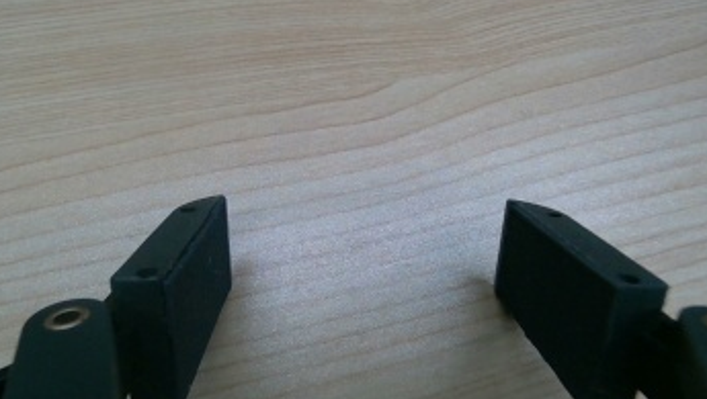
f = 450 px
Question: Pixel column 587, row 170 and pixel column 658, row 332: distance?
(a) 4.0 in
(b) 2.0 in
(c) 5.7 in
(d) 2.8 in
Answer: d

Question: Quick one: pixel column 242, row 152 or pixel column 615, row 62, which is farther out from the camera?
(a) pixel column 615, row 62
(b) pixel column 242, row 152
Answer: a

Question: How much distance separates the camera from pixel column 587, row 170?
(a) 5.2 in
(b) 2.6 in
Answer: a

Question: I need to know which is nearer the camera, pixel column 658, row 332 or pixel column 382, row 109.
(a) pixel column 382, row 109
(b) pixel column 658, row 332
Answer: b

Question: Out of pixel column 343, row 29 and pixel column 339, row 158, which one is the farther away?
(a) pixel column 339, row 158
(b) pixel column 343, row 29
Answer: b

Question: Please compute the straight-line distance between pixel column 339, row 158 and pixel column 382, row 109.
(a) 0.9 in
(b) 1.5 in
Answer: a

